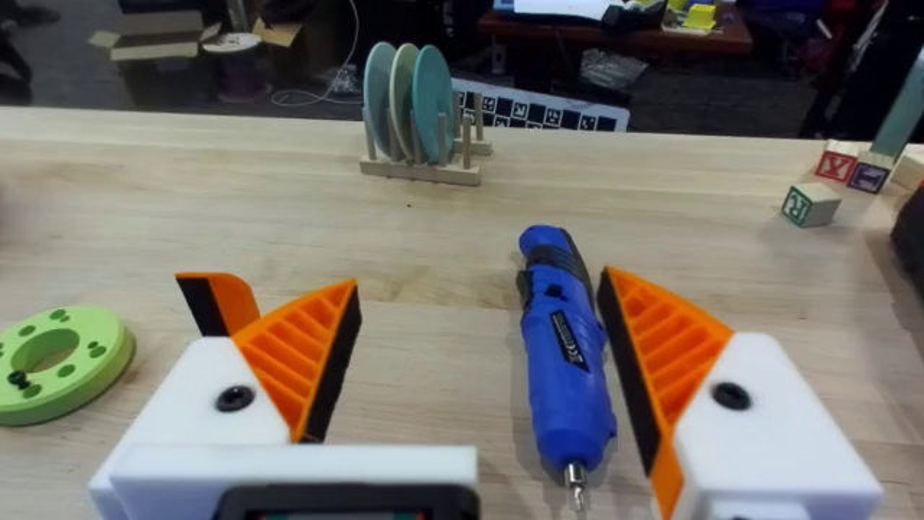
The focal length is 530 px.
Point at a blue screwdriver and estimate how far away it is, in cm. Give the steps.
Location: (559, 325)
Endpoints: (528, 371), (600, 363)
Size in pixels = sqrt((600 - 528)^2 + (371 - 363)^2) = 72 px
Real size ≈ 4.3 cm
Depth = focal length * real size / size in pixels = 530 * 4.3 / 72 = 31.7 cm
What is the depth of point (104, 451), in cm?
31.1
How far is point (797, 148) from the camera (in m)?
0.617
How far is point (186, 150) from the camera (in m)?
0.600
